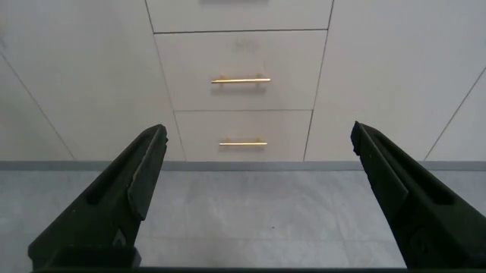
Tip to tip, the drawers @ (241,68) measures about 408 millimetres.
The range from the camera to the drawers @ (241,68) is 652 millimetres.
